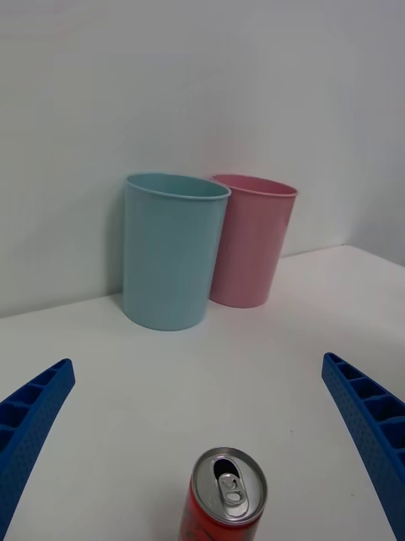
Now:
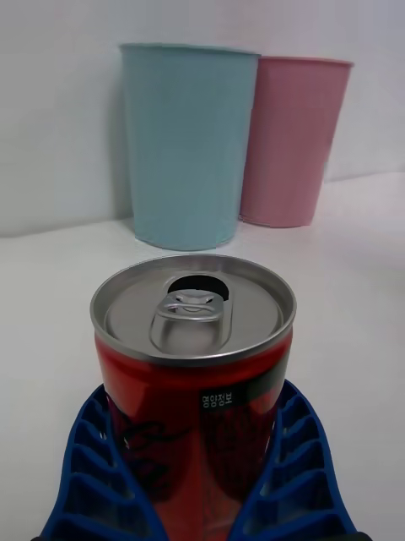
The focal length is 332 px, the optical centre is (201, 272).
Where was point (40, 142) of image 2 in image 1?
[53, 240]
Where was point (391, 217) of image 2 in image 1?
[329, 297]
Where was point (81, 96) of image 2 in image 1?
[89, 206]
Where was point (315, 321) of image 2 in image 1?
[263, 400]
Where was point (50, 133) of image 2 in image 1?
[61, 233]
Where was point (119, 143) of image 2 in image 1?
[115, 237]
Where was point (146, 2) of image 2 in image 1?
[145, 140]
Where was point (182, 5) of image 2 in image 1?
[172, 140]
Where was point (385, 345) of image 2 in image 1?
[309, 420]
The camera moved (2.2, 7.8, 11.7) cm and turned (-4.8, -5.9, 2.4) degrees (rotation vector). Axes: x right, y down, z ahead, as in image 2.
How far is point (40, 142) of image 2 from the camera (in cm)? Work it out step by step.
Match in image 1: (53, 240)
Lens distortion: small
With the camera's turn undone = (53, 240) rotated by (4.8, 5.9, -2.4) degrees = (89, 219)
Shift in y = 219 − 142 = 77 px
Pixels from centre = 219 − 272 = -53 px
Depth = (focal length × move down − pixels from centre × move ahead) ÷ shift = (332 × 7.8 − (-53) × 11.7) ÷ 77 = (2589.6 − (-620.1)) ÷ 77 = 3209.7 ÷ 77 = 41.7 cm
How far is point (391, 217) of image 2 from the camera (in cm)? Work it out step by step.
Match in image 1: (329, 297)
Lens distortion: small
With the camera's turn undone = (329, 297) rotated by (4.8, 5.9, -2.4) degrees = (370, 263)
Shift in y = 263 − 217 = 46 px
Pixels from centre = 263 − 272 = -9 px
Depth = (focal length × move down − pixels from centre × move ahead) ÷ shift = (332 × 7.8 − (-9) × 11.7) ÷ 46 = (2589.6 − (-105.3)) ÷ 46 = 2694.9 ÷ 46 = 58.6 cm
